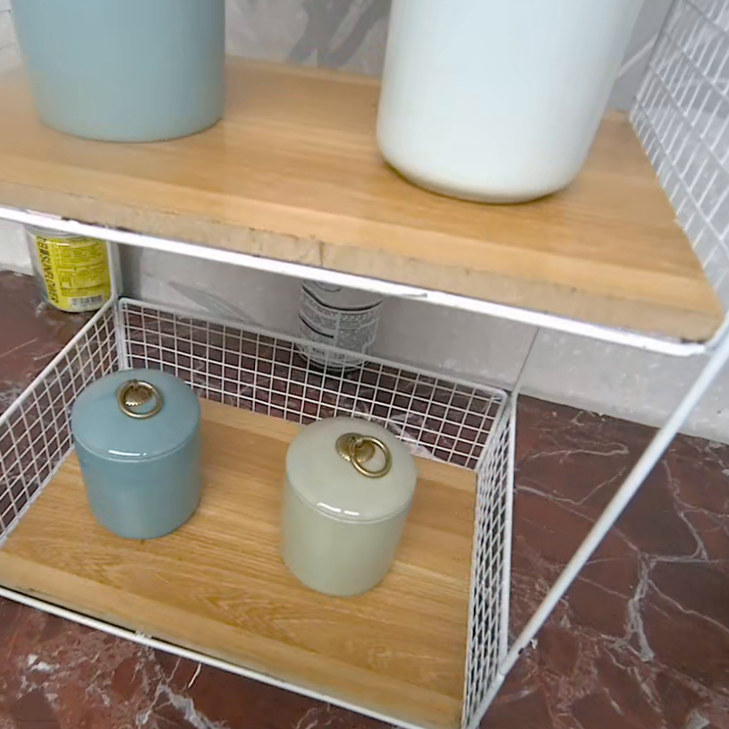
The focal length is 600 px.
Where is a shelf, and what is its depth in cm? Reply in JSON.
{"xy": [285, 165], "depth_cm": 22.3}
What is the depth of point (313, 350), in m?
0.544
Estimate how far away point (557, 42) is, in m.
0.178
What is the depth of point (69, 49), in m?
0.216
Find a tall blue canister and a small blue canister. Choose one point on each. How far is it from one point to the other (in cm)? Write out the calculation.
Tall blue canister: pixel (122, 8), depth: about 20.8 cm
Small blue canister: pixel (135, 460), depth: about 34.3 cm
Difference in the image plane: about 15.5 cm
Depth difference = 34.3 - 20.8 = 13.5 cm
Distance = sqrt(difference in the image plane^2 + depth difference^2) = sqrt(15.5^2 + 13.5^2) = 20.6 cm
